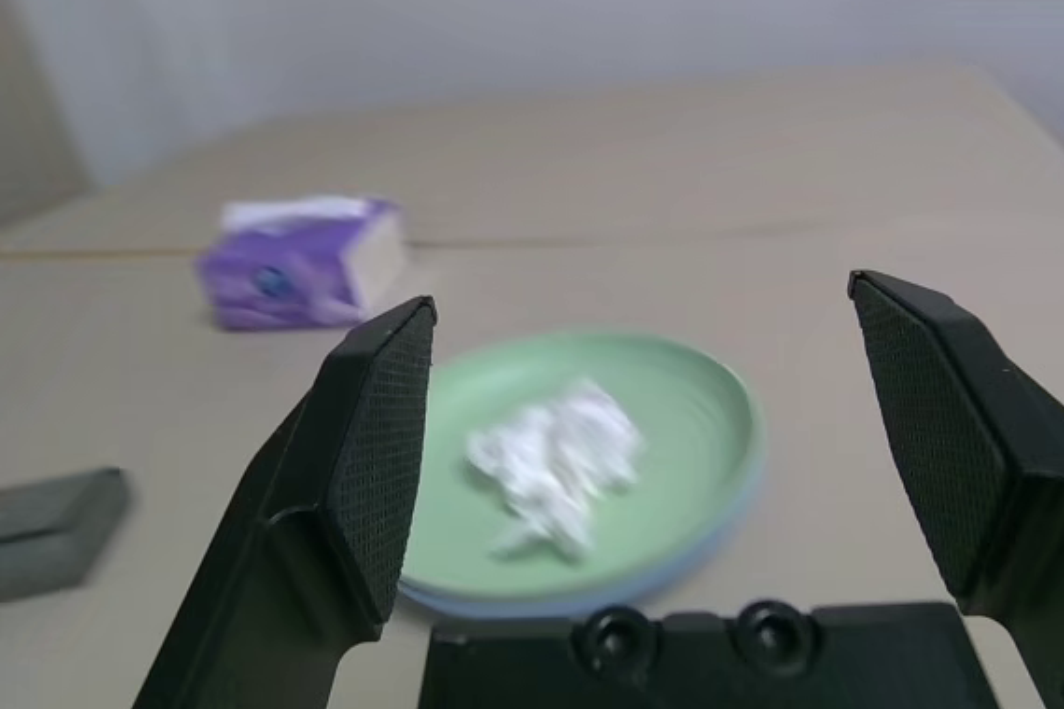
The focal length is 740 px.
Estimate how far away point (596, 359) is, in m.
0.430
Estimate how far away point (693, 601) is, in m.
0.303
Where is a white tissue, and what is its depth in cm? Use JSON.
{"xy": [566, 450], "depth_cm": 32.5}
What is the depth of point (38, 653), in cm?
30.7
